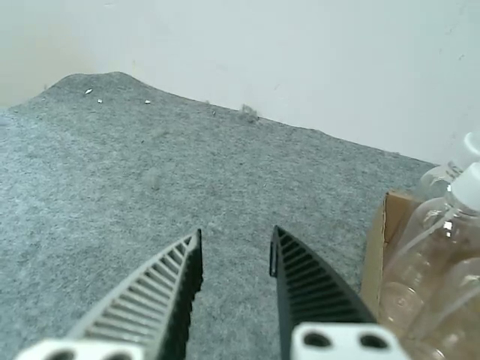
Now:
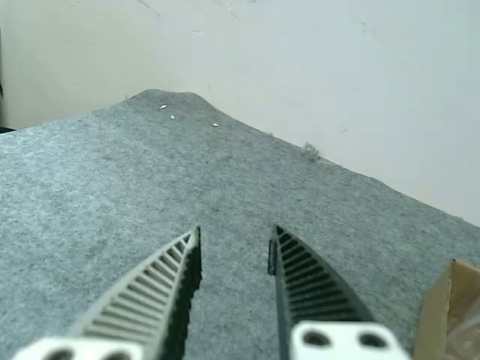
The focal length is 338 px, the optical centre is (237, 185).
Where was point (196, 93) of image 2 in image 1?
[123, 71]
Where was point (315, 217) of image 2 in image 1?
[258, 177]
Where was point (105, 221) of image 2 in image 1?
[36, 223]
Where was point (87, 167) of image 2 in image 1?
[9, 169]
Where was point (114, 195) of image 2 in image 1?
[43, 193]
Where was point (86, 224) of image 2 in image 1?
[15, 230]
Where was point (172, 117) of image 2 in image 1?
[100, 101]
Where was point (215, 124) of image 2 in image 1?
[147, 101]
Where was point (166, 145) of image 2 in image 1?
[96, 131]
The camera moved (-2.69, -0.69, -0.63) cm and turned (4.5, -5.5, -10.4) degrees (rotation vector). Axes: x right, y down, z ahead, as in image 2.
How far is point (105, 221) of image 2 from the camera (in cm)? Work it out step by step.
In image 1: (36, 223)
Lens distortion: small
With the camera's turn undone = (36, 223) rotated by (-4.5, 5.5, 10.4) degrees = (71, 215)
Shift in x = 71 - 105 = -34 px
Pixels from centre = 71 - 237 = -166 px
Depth = (focal length * move right - pixels from centre * move ahead) / shift = (338 * (-2.69) - (-166) * (-0.63)) / (-34) = (-909.22 - 104.58) / (-34) = -1013.8 / (-34) = 29.8 cm
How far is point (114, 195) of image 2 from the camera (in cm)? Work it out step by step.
In image 1: (43, 193)
Lens distortion: small
With the camera's turn undone = (43, 193) rotated by (-4.5, 5.5, 10.4) degrees = (83, 188)
Shift in x = 83 - 114 = -31 px
Pixels from centre = 83 - 237 = -154 px
Depth = (focal length * move right - pixels from centre * move ahead) / shift = (338 * (-2.69) - (-154) * (-0.63)) / (-31) = (-909.22 - 97.02) / (-31) = -1006.24 / (-31) = 32.5 cm
